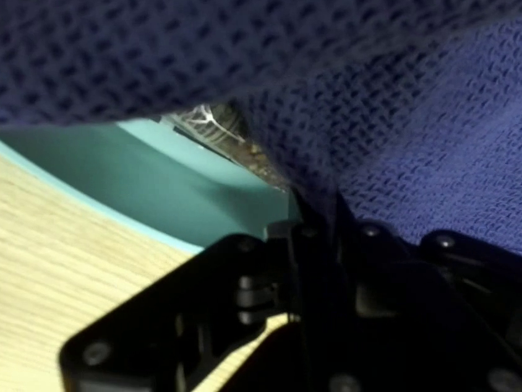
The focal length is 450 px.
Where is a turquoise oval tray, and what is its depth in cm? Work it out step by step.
Location: (154, 187)
Opposite edges: (110, 216), (159, 124)
Span in pixels = sqrt((159 - 110)**2 + (216 - 124)**2) = 104 px
Actual span ~ 4.3 cm
Distance from the camera = focal length * actual span / span in pixels = 450 * 4.3 / 104 = 18.6 cm
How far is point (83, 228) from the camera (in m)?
0.204
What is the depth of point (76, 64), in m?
0.089
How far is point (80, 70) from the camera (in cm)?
8.9
